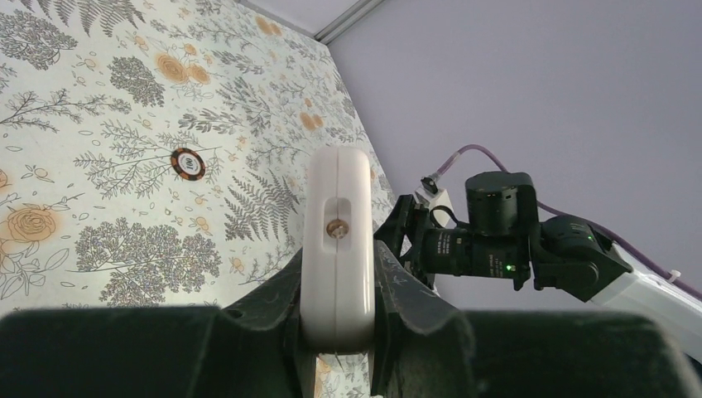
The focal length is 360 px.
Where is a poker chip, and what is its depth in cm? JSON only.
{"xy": [186, 161], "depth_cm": 39.5}
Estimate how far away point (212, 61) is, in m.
0.50
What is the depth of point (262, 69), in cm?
60.2
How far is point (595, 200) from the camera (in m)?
0.69
